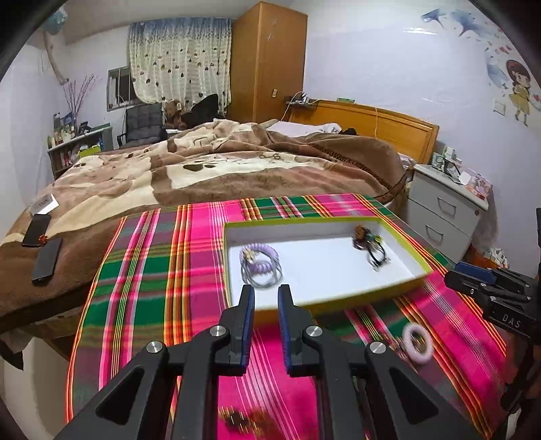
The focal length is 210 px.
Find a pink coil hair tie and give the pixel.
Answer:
(418, 344)

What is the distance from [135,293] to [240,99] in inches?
90.91

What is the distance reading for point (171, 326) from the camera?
0.605ft

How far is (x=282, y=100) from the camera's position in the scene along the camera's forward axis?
176.9 cm

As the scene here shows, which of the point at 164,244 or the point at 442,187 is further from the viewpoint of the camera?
the point at 442,187

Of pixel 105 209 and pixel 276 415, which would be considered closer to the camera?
pixel 276 415

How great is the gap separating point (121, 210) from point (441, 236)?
1215 mm

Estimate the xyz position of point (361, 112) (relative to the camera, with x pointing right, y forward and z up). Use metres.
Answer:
(0.697, 1.239, 0.926)

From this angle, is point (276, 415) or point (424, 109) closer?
point (276, 415)

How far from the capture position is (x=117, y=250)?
267 mm

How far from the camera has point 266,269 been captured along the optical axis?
0.26 metres

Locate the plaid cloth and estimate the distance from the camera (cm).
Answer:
(145,271), 24.2 cm

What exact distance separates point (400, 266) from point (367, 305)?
4.60 inches

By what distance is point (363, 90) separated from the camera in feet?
3.94

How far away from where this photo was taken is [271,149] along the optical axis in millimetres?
1146

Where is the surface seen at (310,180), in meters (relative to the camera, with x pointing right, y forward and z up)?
(0.150, 0.708, 0.200)

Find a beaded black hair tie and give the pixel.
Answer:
(370,242)

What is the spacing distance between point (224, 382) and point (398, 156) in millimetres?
1038

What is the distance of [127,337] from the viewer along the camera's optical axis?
0.16 m

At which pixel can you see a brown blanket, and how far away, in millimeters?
[237, 162], 807 millimeters

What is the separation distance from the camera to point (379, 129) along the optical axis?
1152 mm
